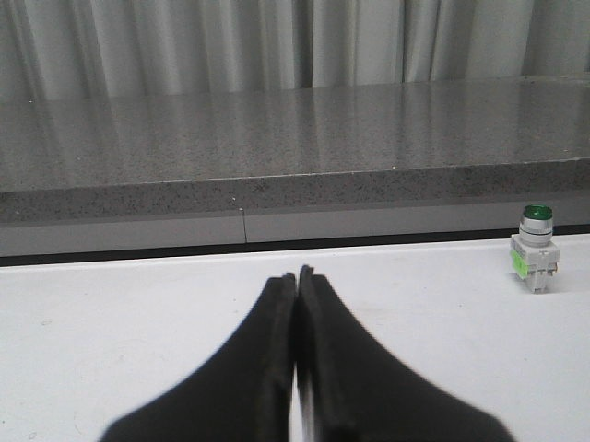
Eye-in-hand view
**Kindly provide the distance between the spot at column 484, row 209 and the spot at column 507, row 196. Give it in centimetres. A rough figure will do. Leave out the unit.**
3

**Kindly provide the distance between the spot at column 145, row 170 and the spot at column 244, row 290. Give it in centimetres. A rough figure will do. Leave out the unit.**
20

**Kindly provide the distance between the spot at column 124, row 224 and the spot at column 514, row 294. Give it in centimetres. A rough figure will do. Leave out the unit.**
43

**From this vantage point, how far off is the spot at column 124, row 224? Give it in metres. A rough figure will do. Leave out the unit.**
0.53

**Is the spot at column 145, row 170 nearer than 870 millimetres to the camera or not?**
yep

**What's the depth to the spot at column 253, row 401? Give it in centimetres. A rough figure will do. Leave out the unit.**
7

